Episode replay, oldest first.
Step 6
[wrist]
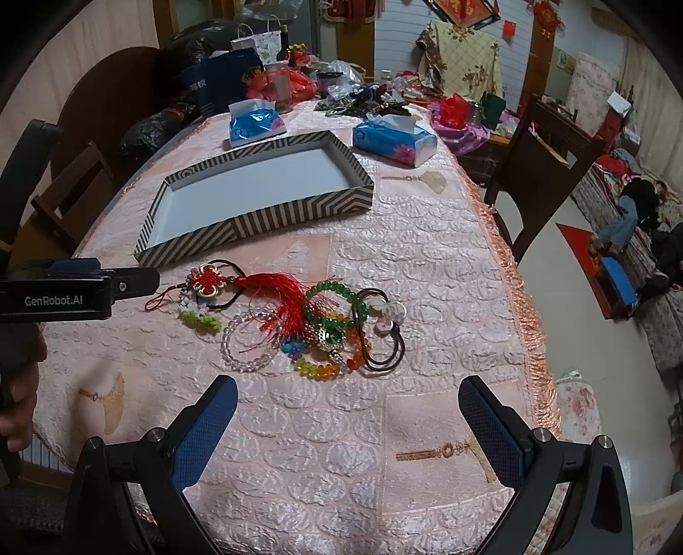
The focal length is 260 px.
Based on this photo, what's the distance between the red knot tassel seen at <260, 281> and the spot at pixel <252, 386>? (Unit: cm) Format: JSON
{"estimate_cm": 10.9}

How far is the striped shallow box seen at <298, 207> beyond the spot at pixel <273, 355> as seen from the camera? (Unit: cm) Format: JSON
{"estimate_cm": 7.1}

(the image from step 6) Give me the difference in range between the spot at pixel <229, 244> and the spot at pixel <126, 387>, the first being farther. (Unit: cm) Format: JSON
{"estimate_cm": 10.2}

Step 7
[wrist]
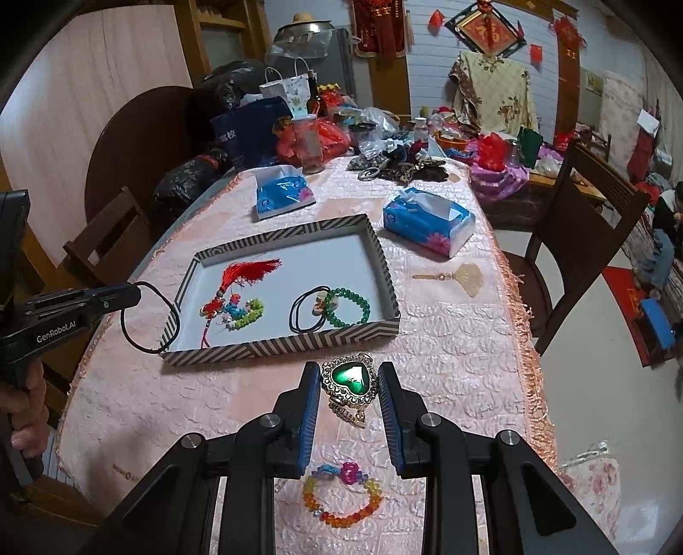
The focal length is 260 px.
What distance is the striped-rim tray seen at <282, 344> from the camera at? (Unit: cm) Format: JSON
{"estimate_cm": 29.5}

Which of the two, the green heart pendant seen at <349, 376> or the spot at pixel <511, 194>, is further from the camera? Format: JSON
{"estimate": "spot at pixel <511, 194>"}

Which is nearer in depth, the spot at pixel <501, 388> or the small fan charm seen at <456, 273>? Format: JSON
{"estimate": "spot at pixel <501, 388>"}

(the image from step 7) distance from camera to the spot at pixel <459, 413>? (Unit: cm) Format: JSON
{"estimate_cm": 23.7}

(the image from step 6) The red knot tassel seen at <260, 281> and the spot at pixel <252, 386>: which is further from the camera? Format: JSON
{"estimate": "red knot tassel seen at <260, 281>"}

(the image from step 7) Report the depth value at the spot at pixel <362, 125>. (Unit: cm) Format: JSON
{"estimate_cm": 70.1}

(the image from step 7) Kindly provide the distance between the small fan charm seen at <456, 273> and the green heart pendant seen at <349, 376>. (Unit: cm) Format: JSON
{"estimate_cm": 29.6}

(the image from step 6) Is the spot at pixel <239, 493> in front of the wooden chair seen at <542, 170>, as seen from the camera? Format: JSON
{"estimate": true}

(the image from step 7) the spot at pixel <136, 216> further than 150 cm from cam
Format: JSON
{"estimate": false}

